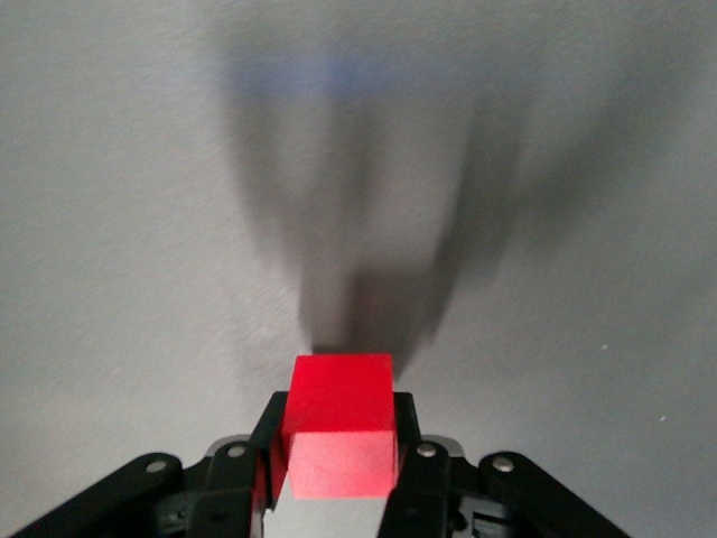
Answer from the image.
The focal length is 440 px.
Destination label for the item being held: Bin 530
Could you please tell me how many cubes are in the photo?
There is one cube in the photo.
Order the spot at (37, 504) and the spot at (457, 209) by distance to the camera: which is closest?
The spot at (457, 209) is the nearer one.
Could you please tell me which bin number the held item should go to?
The held item should go to bin 530.
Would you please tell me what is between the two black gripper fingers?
A red cube.
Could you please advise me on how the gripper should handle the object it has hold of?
Keep a steady, moderate grip on its opposite sides so that it doesn't slip or twist.
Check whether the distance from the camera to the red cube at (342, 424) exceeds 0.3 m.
Nope.
